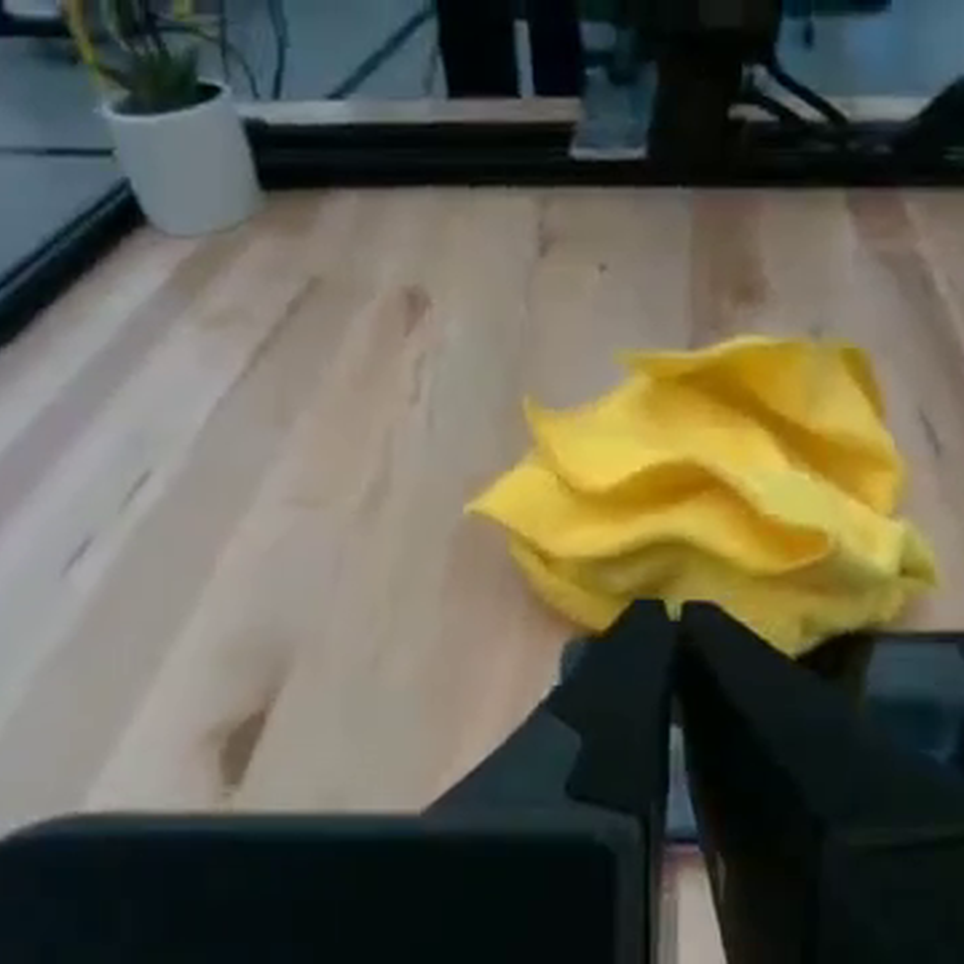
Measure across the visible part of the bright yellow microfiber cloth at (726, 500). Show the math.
True size ≈ 14.0 cm
Endpoints: (522, 567), (894, 447)
Size in pixels = sqrt((894 - 522)^2 + (567 - 447)^2) = 391 px
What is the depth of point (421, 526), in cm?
34.0
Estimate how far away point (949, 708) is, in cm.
26.7
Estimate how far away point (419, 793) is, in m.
0.253
